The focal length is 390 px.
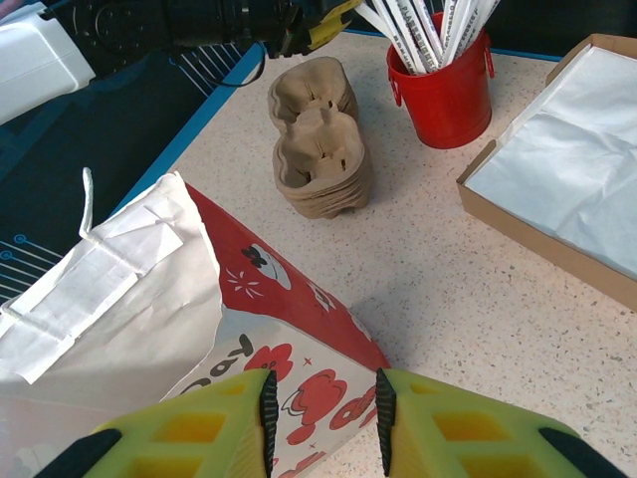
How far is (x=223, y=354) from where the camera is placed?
0.556 ft

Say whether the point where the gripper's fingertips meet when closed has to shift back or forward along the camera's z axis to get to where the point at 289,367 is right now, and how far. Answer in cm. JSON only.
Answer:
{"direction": "forward", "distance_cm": 12.6}

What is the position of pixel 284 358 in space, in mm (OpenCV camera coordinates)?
(-19, 63, 210)

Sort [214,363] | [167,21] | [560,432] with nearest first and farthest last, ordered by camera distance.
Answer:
[560,432], [214,363], [167,21]

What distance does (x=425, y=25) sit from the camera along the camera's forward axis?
40.6 cm

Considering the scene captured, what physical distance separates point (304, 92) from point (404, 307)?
1.047 feet

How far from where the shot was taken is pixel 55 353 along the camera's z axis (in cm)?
27.6

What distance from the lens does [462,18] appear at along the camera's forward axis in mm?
339

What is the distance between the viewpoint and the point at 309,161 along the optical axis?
1.585 feet

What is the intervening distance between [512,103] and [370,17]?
0.646 feet

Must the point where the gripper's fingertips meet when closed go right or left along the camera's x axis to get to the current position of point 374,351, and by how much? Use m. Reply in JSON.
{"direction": "right", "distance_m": 0.047}

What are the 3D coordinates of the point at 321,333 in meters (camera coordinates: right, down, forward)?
(0.001, 0.056, 0.241)

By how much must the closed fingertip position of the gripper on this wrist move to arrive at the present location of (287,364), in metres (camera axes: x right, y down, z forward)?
(-0.020, 0.033, 0.122)

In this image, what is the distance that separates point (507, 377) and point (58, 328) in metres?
0.36

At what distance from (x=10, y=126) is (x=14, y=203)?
0.429ft

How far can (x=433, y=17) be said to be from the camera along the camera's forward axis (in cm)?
42.1

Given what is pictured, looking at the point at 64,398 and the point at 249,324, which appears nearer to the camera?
the point at 249,324

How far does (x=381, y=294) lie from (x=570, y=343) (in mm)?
178

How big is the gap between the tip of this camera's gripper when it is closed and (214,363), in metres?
0.09

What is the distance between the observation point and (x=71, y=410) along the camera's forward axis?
0.30 metres

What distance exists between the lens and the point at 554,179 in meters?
0.35

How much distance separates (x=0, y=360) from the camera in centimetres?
26.2

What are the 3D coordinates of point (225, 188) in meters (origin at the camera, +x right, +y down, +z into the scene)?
(-0.153, -0.088, 0.629)

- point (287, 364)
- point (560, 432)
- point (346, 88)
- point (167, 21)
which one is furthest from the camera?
point (346, 88)

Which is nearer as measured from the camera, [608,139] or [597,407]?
[597,407]

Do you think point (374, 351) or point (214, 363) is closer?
point (214, 363)

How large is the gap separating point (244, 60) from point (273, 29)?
47.3cm
